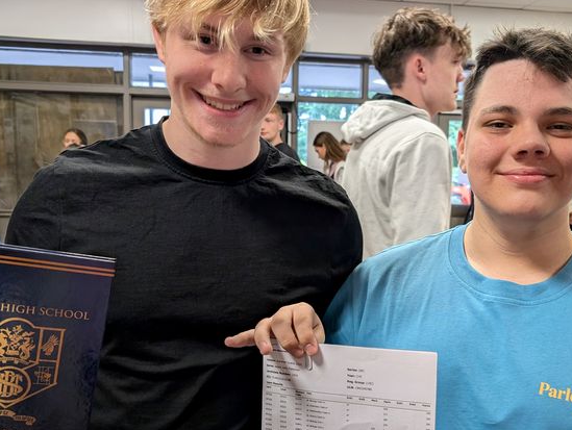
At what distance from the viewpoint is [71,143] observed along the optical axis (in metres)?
6.09

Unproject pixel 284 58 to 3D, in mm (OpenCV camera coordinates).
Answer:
(0, -271, 1023)

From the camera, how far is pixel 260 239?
101cm

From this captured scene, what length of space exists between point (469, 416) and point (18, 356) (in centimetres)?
65

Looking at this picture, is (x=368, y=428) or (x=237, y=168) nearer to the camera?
(x=368, y=428)

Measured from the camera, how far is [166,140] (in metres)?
1.06

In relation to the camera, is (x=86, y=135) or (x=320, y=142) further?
(x=86, y=135)

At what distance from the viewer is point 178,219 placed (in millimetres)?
998

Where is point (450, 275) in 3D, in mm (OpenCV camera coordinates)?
(273, 100, 934)

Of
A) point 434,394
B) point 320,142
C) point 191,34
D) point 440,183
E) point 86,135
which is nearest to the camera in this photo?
point 434,394

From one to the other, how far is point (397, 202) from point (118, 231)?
3.36ft

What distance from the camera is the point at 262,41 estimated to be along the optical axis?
0.95 m

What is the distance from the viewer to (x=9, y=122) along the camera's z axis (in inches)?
263

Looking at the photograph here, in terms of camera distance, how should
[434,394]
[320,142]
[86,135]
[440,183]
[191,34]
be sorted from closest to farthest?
[434,394]
[191,34]
[440,183]
[320,142]
[86,135]

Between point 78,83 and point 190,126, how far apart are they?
619 cm

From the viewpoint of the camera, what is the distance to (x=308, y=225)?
1.05 metres

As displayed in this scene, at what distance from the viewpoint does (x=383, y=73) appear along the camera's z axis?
204cm

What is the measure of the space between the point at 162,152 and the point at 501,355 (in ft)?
2.17

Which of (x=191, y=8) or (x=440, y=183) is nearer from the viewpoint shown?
(x=191, y=8)

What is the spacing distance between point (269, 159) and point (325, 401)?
464 millimetres

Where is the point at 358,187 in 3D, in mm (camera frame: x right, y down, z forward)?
(245, -90, 1927)

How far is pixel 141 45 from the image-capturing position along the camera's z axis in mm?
6499

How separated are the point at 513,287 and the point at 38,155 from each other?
22.0 feet
